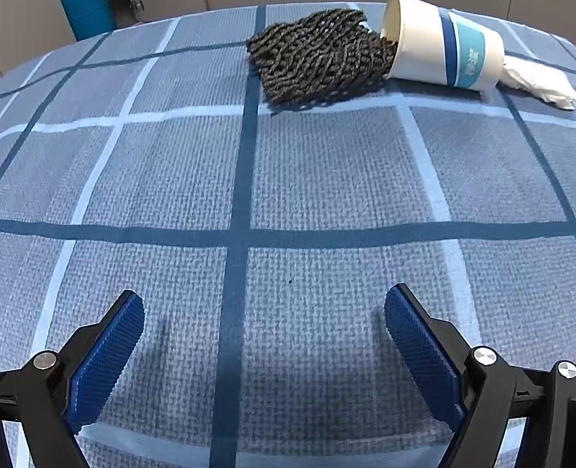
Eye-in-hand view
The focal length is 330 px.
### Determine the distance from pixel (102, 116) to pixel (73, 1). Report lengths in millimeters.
1561

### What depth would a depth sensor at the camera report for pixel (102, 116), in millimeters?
233

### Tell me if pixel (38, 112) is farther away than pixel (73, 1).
no

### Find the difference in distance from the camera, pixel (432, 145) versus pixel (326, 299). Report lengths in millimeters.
44

